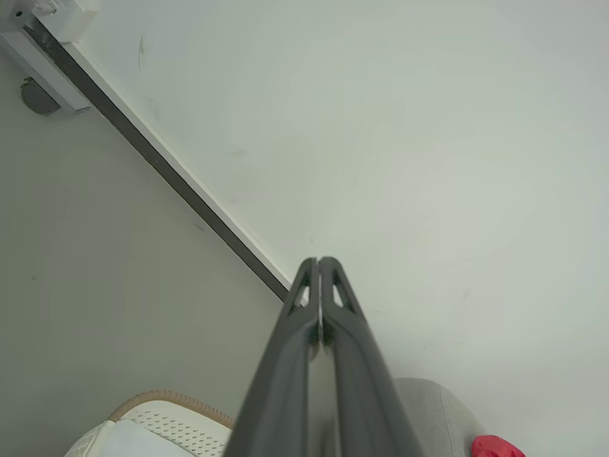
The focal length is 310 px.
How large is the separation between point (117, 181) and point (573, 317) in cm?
114.1

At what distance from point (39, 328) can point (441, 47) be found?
772 millimetres

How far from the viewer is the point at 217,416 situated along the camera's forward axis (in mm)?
420

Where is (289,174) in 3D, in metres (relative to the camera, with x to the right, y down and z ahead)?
(-0.032, -0.120, 0.697)

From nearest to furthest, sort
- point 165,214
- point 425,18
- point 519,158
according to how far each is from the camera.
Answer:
point 425,18, point 519,158, point 165,214

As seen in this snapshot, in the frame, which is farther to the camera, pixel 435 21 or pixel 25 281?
pixel 435 21

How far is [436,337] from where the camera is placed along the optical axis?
86.1 centimetres

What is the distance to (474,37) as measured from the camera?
0.521 m

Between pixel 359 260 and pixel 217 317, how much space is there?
0.366 meters

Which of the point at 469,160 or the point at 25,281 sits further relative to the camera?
the point at 469,160

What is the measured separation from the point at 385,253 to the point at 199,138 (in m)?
0.506

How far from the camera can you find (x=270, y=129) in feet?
2.148

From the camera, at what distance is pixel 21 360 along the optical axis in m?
0.384

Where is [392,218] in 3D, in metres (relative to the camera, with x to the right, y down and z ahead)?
(0.204, -0.022, 0.708)

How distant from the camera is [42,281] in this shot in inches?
17.71

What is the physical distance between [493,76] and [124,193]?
744 millimetres

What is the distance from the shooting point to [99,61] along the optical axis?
641 millimetres

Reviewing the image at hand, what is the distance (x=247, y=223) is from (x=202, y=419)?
1.524 ft

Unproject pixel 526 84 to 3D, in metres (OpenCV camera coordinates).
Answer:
(0.399, -0.259, 0.540)

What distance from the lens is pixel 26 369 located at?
0.384 meters

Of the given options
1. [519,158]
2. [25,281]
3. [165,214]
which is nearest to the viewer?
[25,281]

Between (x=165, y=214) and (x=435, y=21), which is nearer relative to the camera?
(x=435, y=21)

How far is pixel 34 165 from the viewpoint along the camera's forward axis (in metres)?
0.520
